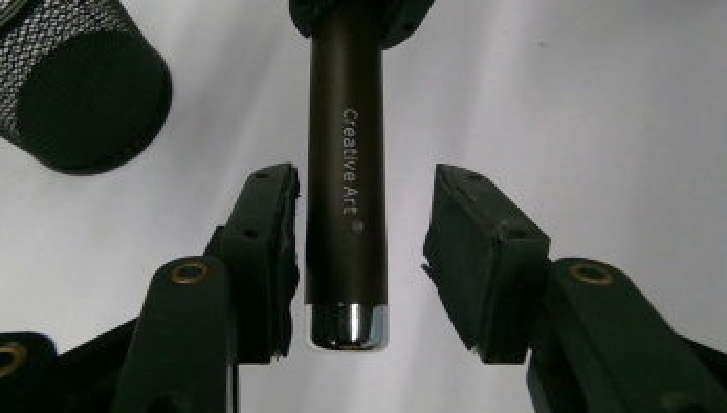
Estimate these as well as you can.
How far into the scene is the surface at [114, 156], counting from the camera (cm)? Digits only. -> 21.5
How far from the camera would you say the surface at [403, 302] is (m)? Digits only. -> 0.201
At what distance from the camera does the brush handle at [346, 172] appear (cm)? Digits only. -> 9.9
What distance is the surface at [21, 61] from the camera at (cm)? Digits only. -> 14.8
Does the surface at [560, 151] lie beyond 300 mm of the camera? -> No
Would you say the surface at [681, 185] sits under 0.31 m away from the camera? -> Yes
